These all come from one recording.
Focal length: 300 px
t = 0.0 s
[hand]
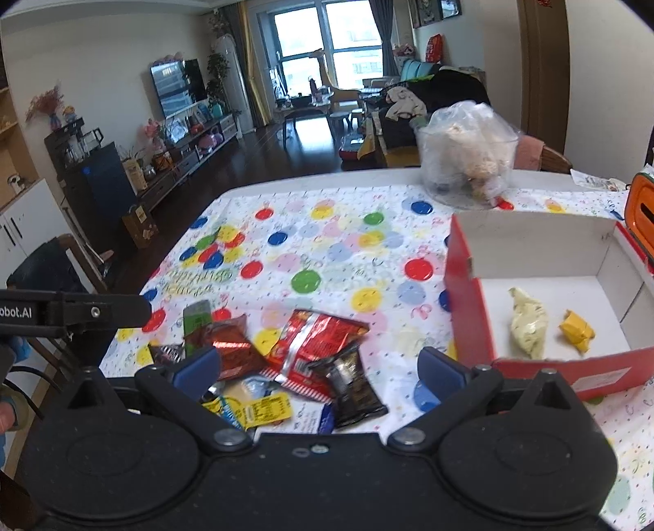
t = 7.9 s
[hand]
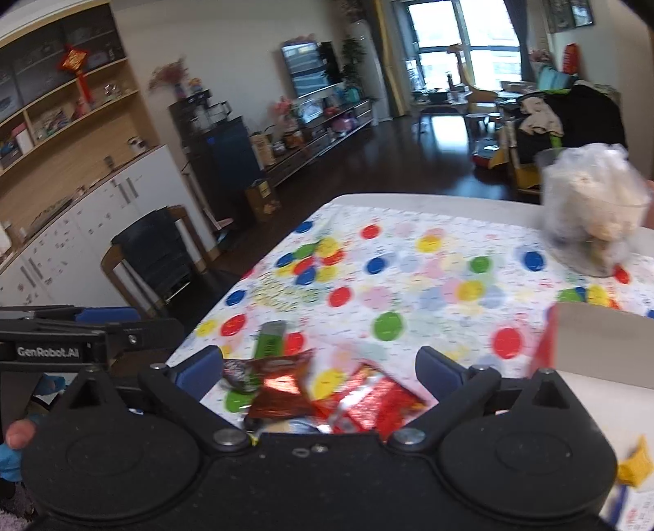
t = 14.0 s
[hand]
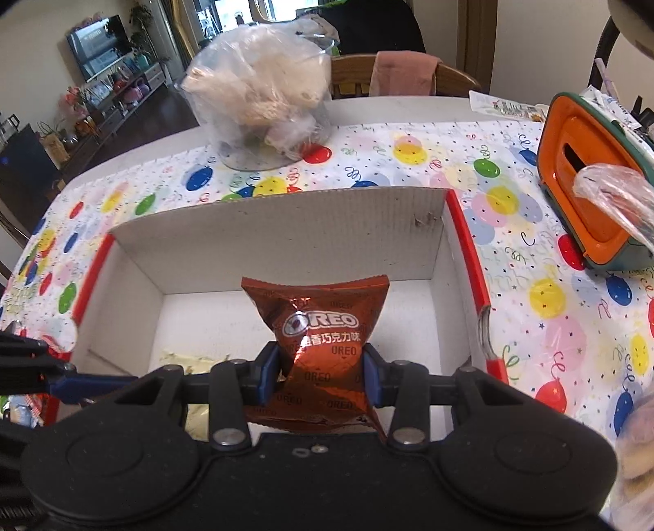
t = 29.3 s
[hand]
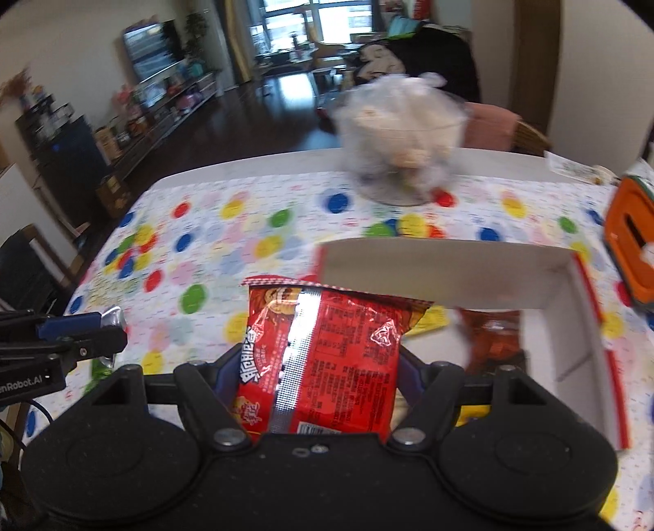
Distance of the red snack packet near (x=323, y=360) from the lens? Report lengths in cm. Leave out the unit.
12.3
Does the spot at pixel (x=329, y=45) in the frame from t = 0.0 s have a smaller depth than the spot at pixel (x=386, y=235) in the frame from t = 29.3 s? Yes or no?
no
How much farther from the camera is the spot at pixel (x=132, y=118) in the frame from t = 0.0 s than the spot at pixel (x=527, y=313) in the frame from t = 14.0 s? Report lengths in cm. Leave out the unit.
215.8
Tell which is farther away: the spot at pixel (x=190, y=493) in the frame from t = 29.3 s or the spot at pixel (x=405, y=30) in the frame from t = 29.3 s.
spot at pixel (x=405, y=30) in the frame from t = 29.3 s
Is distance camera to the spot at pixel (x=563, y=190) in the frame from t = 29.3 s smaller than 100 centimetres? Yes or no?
yes
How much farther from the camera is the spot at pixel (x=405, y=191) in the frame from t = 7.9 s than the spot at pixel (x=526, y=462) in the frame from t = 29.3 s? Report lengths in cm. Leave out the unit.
223.6
